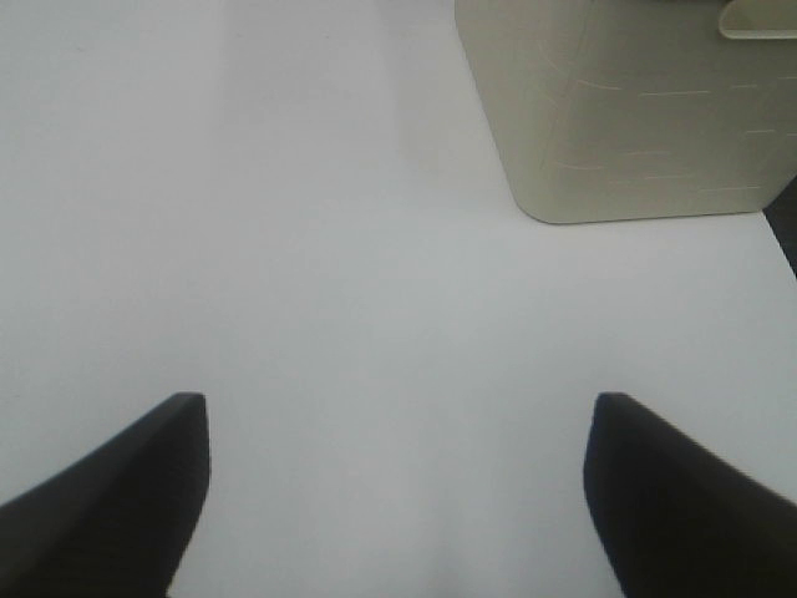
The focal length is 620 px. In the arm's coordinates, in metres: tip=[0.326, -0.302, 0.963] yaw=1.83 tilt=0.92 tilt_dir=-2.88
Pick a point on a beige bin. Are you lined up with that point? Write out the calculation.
Beige bin: pixel (623, 112)
Going straight down, the gripper lands at: (387, 579)
Offset right in the picture ≈ 0.135 m
Offset up in the picture ≈ 0.237 m
Picture right, in the arm's axes = (cos(yaw), sin(yaw)) = (cos(1.83), sin(1.83)) = (-0.256, 0.967)
Picture up, in the arm's axes = (-sin(yaw), cos(yaw)) = (-0.967, -0.256)
Move = offset right × picture right + offset up × picture up = 0.135 × (-0.256, 0.967) + 0.237 × (-0.967, -0.256) = (-0.264, 0.070) m
New position = tip + move = (0.326, -0.302) + (-0.264, 0.070) = (0.062, -0.232) m
Distance to move = √((-0.264)² + 0.070²) = 0.273 m
Lined up (within 0.02 m)? 0.273 ≥ 0.02, so no
